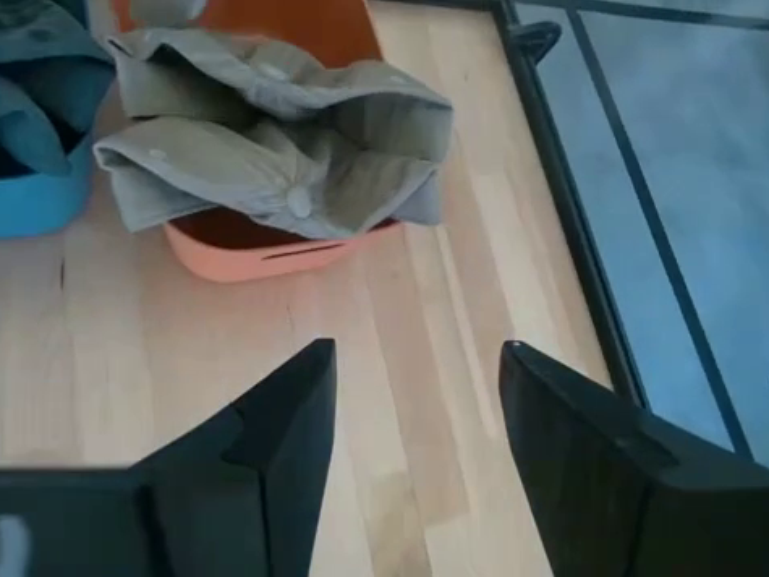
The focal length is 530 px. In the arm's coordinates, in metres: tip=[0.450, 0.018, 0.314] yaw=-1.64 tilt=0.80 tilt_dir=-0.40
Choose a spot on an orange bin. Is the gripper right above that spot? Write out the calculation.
Orange bin: at (232, 250)
Going straight down, the gripper lands at: (249, 462)
Offset right in the picture ≈ -0.034 m
Offset up in the picture ≈ 0.118 m
Picture right, in the arm's axes = (cos(yaw), sin(yaw)) = (cos(-1.64), sin(-1.64)) = (-0.069, -0.998)
Picture up, in the arm's axes = (-sin(yaw), cos(yaw)) = (0.998, -0.069)
Move = offset right × picture right + offset up × picture up = -0.034 × (-0.069, -0.998) + 0.118 × (0.998, -0.069) = (0.120, 0.026) m
Target = tip + move = (0.450, 0.018) + (0.120, 0.026) = (0.570, 0.044) m
Length of the move = √(0.120² + 0.026²) = 0.123 m
Lined up (within 0.02 m)? 0.123 ≥ 0.02, so no
